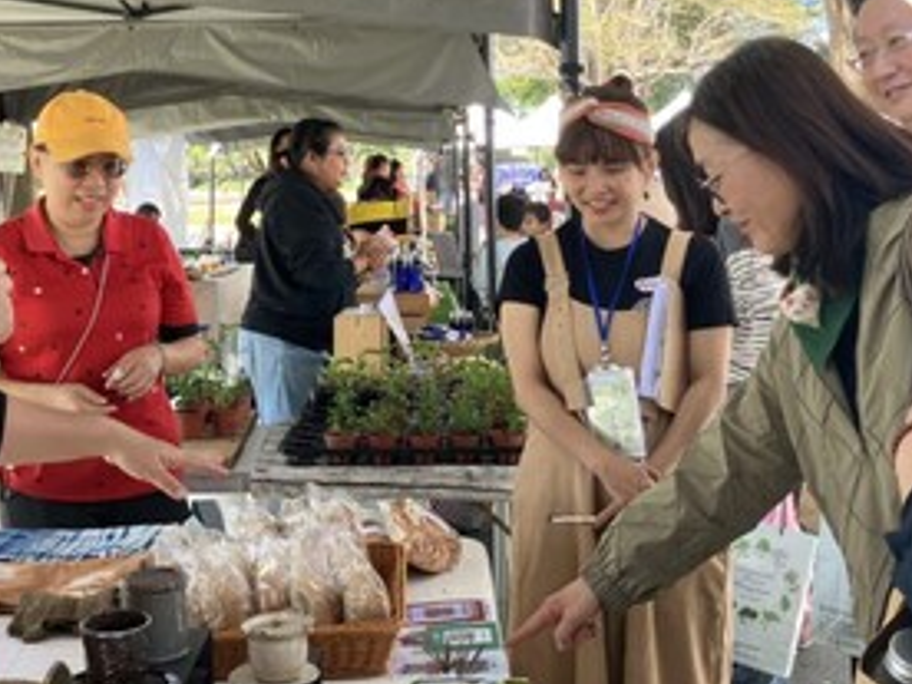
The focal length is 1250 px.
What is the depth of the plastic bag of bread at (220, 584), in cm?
215.8
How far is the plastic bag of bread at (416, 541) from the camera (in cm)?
266.0
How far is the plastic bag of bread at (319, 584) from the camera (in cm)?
217.2
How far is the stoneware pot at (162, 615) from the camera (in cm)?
196.3
